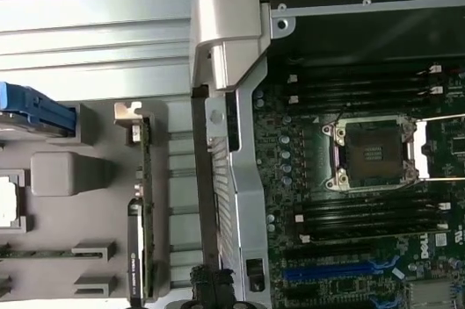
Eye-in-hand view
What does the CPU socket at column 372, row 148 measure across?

3.3 inches

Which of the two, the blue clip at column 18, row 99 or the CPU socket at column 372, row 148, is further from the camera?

the CPU socket

